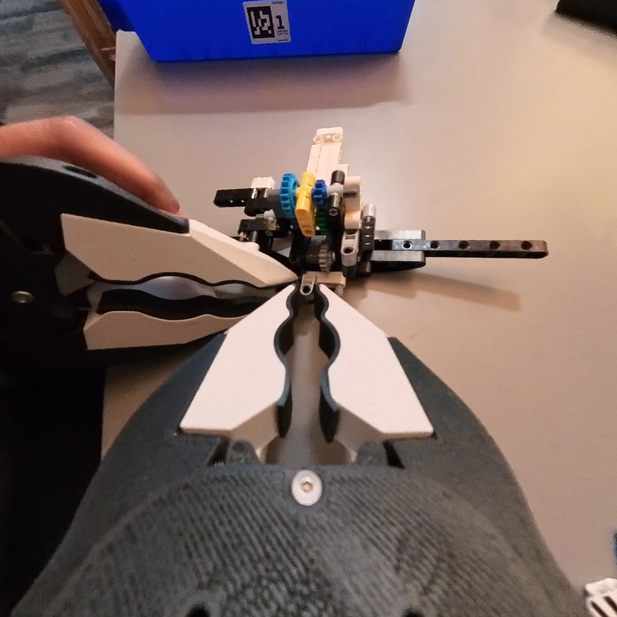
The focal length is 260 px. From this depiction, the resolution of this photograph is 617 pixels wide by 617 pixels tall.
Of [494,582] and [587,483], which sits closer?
[494,582]

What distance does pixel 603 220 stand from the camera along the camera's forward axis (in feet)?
0.610

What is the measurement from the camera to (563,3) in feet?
0.901

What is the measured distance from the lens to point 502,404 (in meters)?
0.145

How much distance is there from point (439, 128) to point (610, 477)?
265mm

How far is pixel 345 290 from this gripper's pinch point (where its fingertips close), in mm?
34

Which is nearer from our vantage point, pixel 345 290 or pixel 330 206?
pixel 330 206

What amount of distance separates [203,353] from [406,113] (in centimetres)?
27.3

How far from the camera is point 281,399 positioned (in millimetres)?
71

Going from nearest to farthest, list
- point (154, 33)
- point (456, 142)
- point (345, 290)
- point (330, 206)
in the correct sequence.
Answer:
point (330, 206), point (345, 290), point (456, 142), point (154, 33)

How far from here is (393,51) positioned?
269 mm

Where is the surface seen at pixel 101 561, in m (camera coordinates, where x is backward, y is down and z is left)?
(-0.041, 0.040, 0.033)

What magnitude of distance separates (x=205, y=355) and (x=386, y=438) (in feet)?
0.196

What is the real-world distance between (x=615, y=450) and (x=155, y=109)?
0.426 meters

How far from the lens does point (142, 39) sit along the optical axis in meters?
0.261

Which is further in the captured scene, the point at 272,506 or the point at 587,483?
the point at 587,483

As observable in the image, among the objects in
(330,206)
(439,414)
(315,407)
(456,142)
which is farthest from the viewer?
(456,142)

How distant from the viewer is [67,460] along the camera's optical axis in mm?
138

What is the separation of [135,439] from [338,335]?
6.6 cm

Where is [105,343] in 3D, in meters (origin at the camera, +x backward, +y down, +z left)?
(-0.126, 0.017, 0.099)

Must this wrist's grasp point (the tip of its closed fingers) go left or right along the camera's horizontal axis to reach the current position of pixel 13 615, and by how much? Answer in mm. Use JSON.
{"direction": "left", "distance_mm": 45}

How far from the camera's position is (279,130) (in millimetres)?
235

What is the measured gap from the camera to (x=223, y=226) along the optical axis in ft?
0.651

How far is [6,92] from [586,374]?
8.943 ft

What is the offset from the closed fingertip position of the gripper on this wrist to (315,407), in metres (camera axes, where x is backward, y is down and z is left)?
(0.004, 0.071, -0.004)

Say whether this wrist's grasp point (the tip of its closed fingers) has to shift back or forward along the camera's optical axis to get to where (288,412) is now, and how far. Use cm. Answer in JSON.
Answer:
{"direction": "back", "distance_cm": 7.8}

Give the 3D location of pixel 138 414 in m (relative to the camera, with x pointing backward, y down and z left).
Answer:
(-0.067, 0.028, 0.044)
